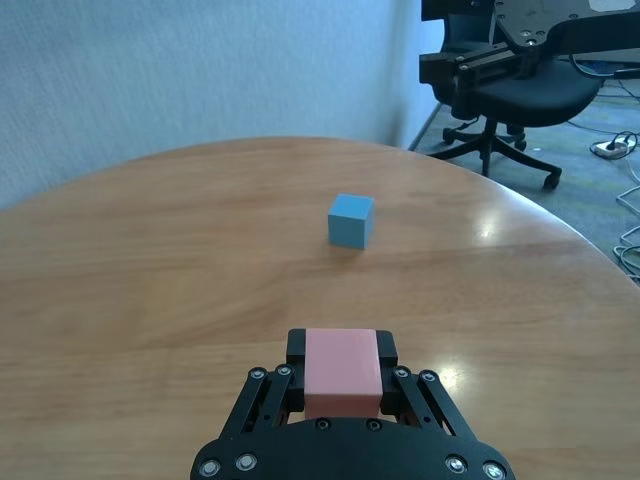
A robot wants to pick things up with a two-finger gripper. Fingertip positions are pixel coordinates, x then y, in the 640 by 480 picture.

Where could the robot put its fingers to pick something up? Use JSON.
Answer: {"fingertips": [[321, 224], [383, 234]]}

